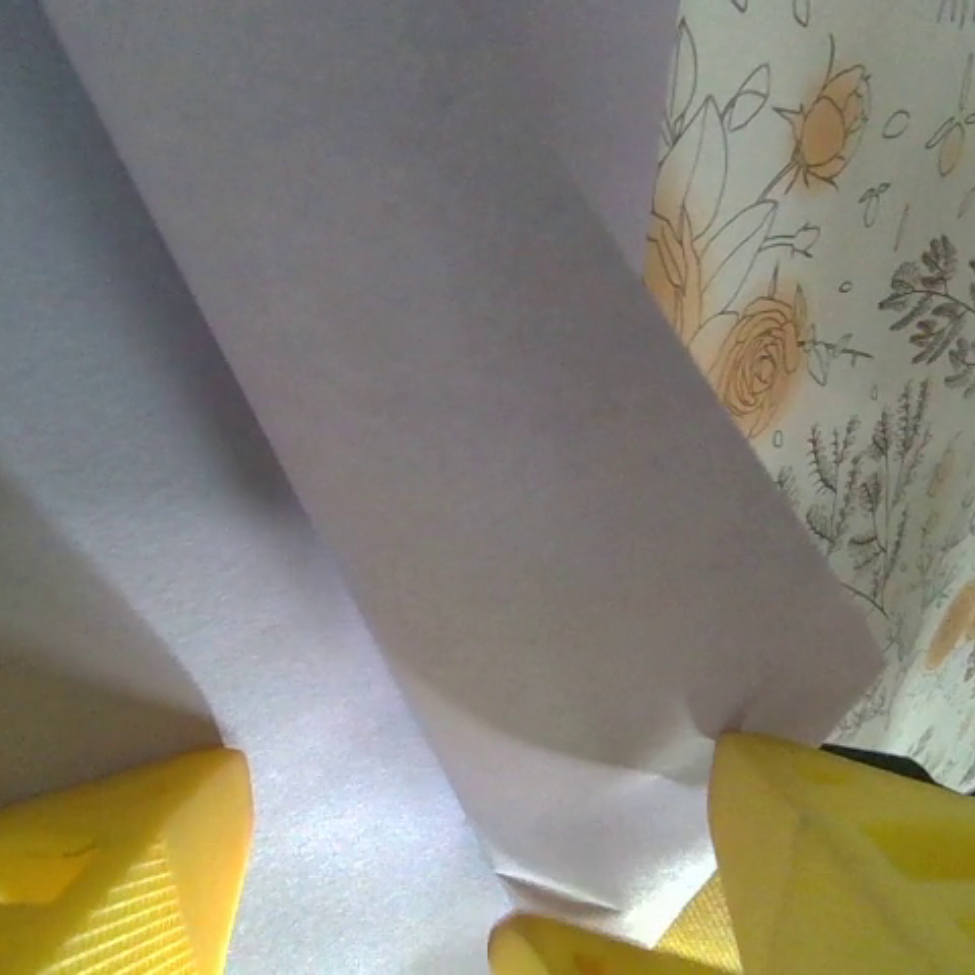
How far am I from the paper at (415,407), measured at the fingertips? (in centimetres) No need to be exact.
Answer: 5 cm.
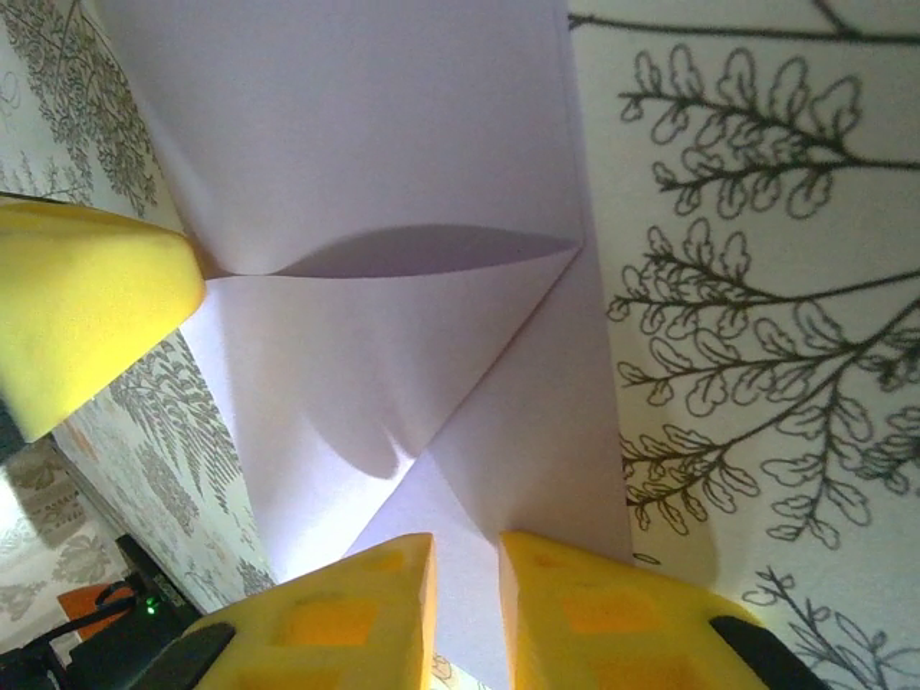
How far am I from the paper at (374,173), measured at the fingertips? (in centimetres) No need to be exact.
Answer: 6 cm.
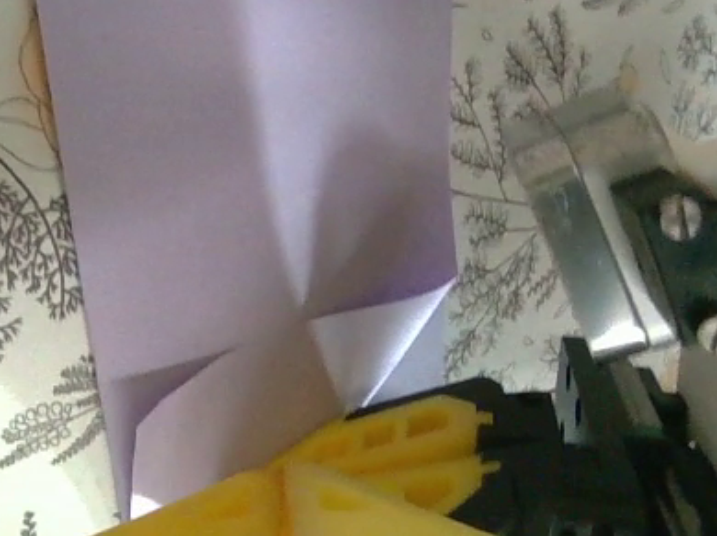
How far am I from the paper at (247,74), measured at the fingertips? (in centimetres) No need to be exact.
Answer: 8 cm.
